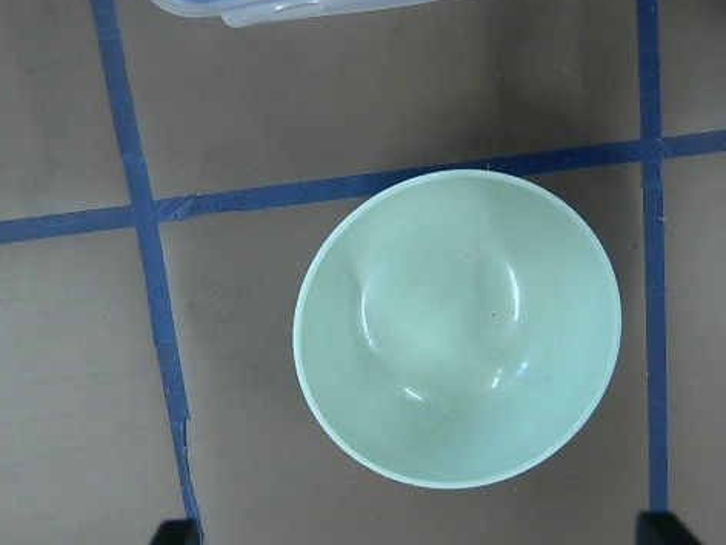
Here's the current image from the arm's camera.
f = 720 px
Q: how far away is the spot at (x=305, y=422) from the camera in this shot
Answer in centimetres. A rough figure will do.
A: 35 centimetres
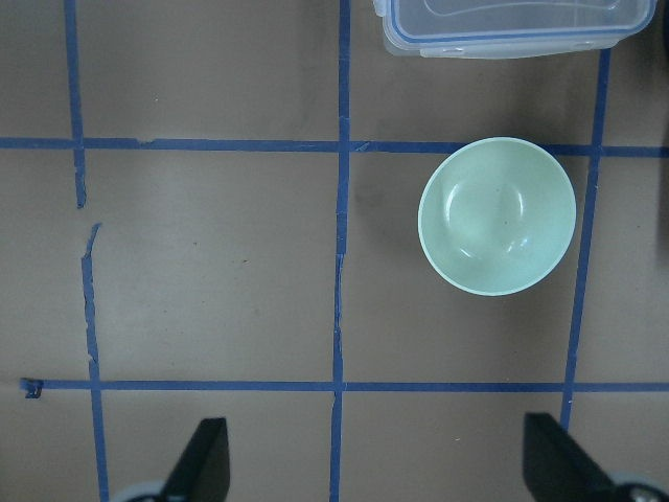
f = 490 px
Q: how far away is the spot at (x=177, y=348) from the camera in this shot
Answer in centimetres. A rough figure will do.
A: 49 centimetres
